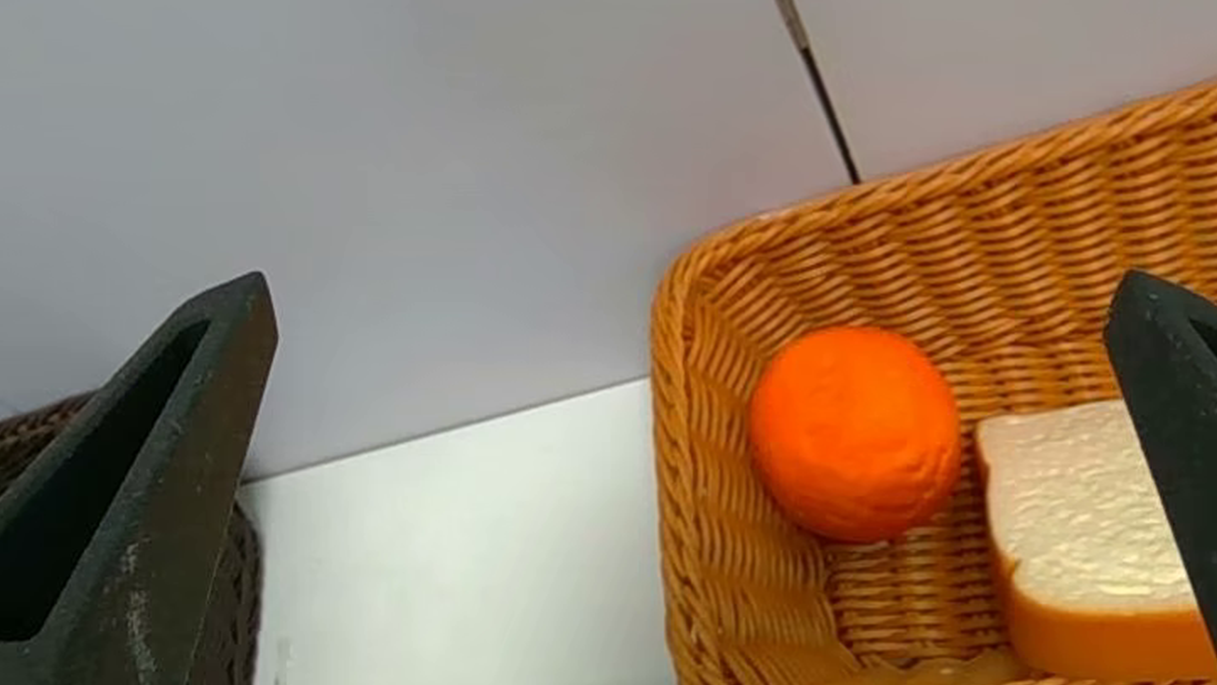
Prompt: what depth is the orange at (857, 442) at
Measure in inches.
Response: 14.3

Prompt: Checking: how far is the bread slice at (1103, 620) from the orange at (857, 442) (inches)?
Response: 4.0

Prompt: Judging by the image, how wide do you think the orange at (857, 442) is (inches)?
Response: 2.8

Prompt: What's the distance from my viewpoint to the bread slice at (1103, 620) (inches)?
Response: 11.1

